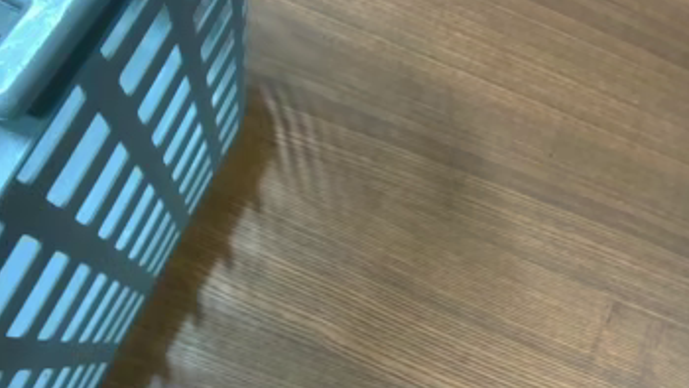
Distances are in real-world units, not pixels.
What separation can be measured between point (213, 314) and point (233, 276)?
24mm

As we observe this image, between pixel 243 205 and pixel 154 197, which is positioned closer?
pixel 154 197

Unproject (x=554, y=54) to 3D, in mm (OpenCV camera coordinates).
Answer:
(147, -98, 436)

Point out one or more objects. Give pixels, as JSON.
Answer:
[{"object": "basket", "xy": [56, 136]}]

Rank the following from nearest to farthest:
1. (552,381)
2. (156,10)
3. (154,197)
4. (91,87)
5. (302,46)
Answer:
(91,87) → (156,10) → (154,197) → (552,381) → (302,46)

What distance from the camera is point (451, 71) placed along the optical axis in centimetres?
42.9

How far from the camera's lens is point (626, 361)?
377mm

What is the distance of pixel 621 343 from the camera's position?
38.0 centimetres

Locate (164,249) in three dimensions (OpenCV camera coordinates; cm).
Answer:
(-8.8, 2.8, 33.8)

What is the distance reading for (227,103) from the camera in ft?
1.091

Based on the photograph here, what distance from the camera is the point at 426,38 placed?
435mm

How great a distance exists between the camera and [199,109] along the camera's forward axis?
0.278 metres

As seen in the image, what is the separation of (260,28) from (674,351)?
1.113ft

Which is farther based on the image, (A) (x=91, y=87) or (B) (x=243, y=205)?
(B) (x=243, y=205)

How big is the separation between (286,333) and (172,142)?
0.161 meters

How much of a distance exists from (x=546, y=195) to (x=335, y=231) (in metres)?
0.139

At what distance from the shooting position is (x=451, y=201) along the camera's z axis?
1.323 feet

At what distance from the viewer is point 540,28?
441mm
